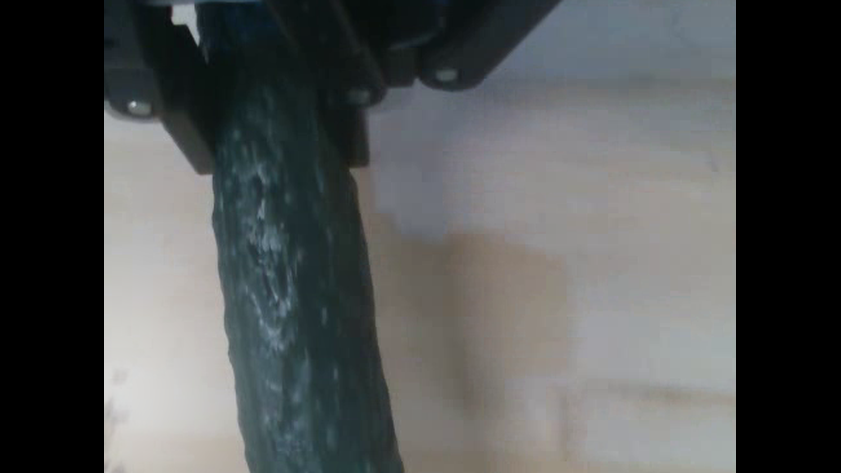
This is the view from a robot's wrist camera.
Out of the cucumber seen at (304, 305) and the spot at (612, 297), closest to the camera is the cucumber seen at (304, 305).
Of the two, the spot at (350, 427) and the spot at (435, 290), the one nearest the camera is the spot at (350, 427).
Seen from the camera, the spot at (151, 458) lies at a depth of 27 cm.
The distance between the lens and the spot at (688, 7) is 24 cm.
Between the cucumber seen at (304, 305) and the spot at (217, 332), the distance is 11 cm.
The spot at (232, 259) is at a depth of 17 cm.
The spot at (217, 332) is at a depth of 26 cm.
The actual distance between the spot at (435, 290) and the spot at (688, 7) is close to 11 cm.
